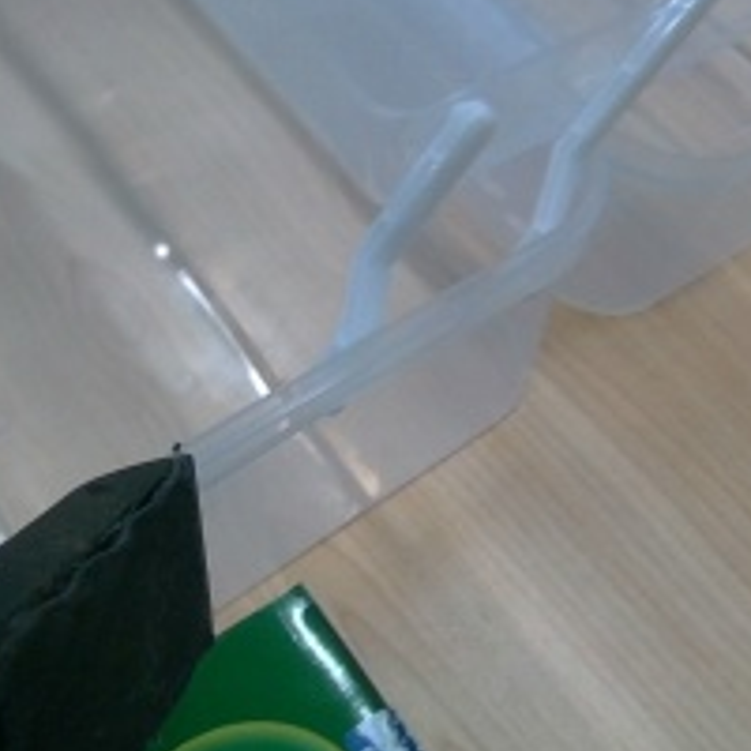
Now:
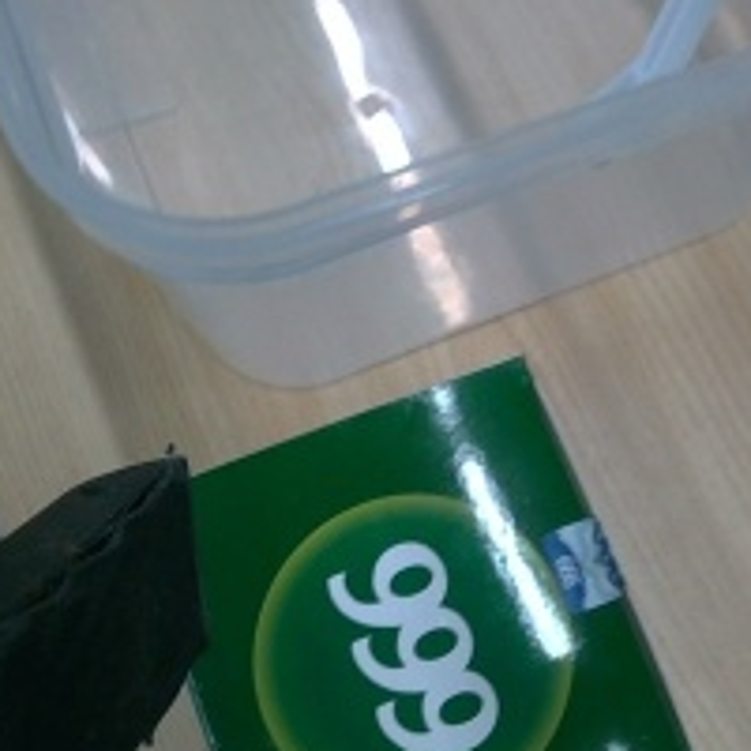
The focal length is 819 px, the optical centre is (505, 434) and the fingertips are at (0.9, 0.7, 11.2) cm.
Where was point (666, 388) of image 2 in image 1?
[485, 563]
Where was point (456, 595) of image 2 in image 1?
out of view
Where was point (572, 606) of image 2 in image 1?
out of view
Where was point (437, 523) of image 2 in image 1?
[250, 747]
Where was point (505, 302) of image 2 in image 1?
[327, 525]
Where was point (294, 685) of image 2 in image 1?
out of view
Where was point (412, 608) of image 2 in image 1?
out of view
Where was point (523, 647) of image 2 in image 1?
out of view
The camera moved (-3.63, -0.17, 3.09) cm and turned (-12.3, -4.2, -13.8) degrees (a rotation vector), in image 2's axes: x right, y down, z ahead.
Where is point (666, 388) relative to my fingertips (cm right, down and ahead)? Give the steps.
Same point in image 1: (485, 563)
Lens distortion: small
With the camera's turn undone = (485, 563) rotated by (12.3, 4.2, 13.8) degrees = (536, 386)
Parallax in x = 536 − 666 = -130 px
Pixels from centre = 536 − 505 = 31 px
Depth = (focal length × move right − pixels from centre × move ahead) ÷ parallax = (819 × (-3.63) − 31 × 3.09) ÷ (-130) = (-2972.97 − 95.79) ÷ (-130) = -3068.76 ÷ (-130) = 23.6 cm
Right of the camera = (x − centre x) × depth ÷ focal length = (666 − 505) × 23.6 ÷ 819 = 4.6 cm
Down from the camera = (y − centre y) × depth ÷ focal length = (388 − 434) × 23.6 ÷ 819 = -1.3 cm
From the fingertips = (right, down, depth) − fingertips = (4.6, -1.3, 23.6) − (0.9, 0.7, 11.2) = (3.7, -2.0, 12.4) cm
Between the fingers? no
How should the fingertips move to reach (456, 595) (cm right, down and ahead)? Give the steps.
Same point in image 1: out of view, so can't triangulate
Estimated depth ≈ 14.2 cm
Right of the camera = (x − centre x) × depth ÷ focal length = (456 − 505) × 14.2 ÷ 819 = -0.8 cm
Down from the camera = (y − centre y) × depth ÷ focal length = (595 − 434) × 14.2 ÷ 819 = 2.8 cm
From the fingertips = (right, down, depth) − fingertips = (-0.8, 2.8, 14.2) − (0.9, 0.7, 11.2) = (-1.7, 2.1, 3.0) cm
Between the fingers? no
